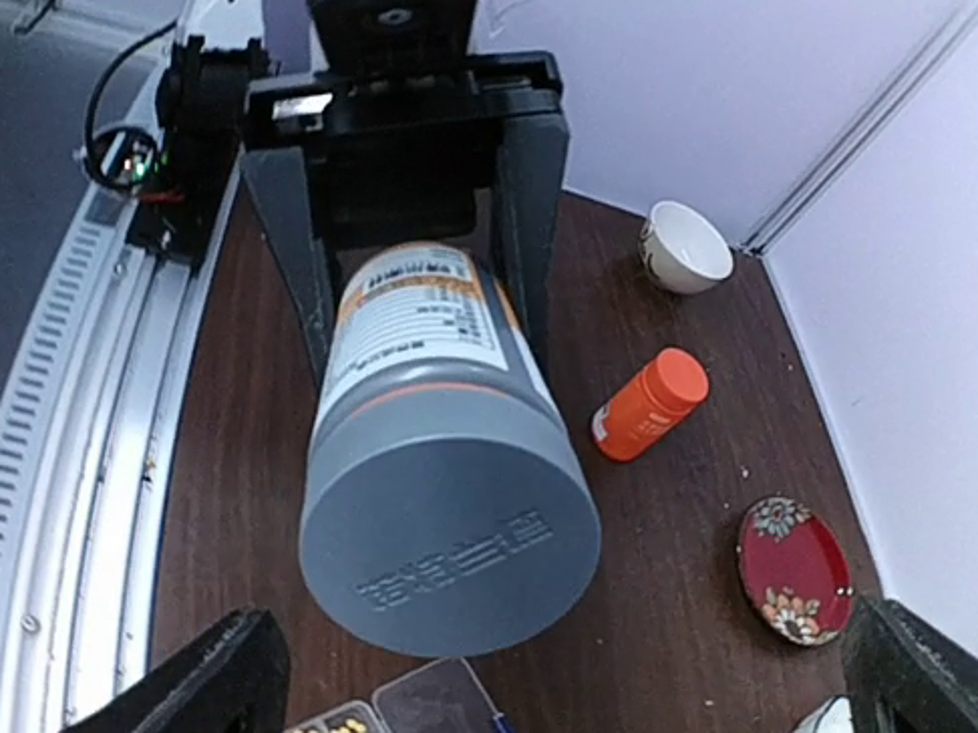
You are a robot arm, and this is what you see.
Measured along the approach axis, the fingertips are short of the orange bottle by 395 mm.
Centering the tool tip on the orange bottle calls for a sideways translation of 90 mm to the right.
